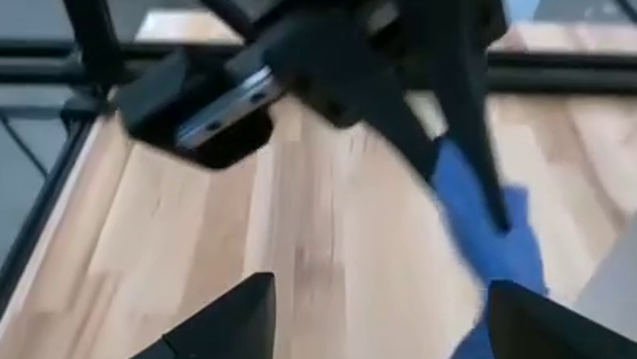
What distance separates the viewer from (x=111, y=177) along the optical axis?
1.717ft

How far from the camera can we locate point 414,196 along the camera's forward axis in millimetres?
509

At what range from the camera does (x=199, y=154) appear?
0.204 m

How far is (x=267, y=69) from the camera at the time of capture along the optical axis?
0.162 metres

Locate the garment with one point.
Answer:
(470, 262)

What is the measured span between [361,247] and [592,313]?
0.664 feet

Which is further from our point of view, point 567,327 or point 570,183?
point 570,183

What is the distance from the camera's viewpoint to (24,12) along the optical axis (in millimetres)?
2199

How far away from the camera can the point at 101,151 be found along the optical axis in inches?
21.69

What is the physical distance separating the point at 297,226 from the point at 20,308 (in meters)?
0.235

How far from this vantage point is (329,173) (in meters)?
0.530

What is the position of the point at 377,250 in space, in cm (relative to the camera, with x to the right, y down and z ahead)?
(5.3, 6.4, 46.0)

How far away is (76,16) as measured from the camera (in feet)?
1.870

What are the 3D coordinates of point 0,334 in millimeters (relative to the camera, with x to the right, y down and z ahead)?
(-243, 119, 397)

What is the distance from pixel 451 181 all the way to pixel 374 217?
355 mm

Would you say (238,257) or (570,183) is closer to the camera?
(238,257)

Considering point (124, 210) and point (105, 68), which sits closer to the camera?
point (124, 210)
